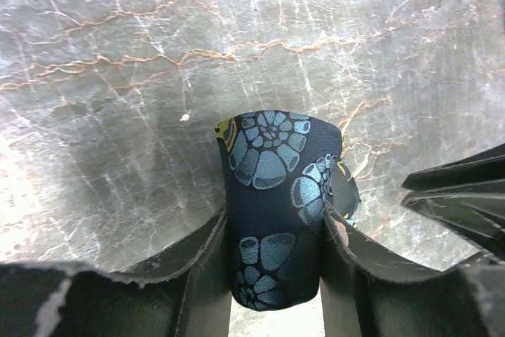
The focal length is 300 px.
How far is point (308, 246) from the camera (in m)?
0.109
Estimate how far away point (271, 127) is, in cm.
10.8
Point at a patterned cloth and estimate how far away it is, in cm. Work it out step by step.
Location: (287, 173)
Edge pixels: (282, 111), (301, 303)
Apparent size = sqrt((301 - 282)^2 + (303 - 111)^2) = 193 px
True size: about 7.0 cm
Depth = focal length * true size / apparent size = 300 * 7.0 / 193 = 10.9 cm
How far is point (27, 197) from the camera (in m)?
0.119
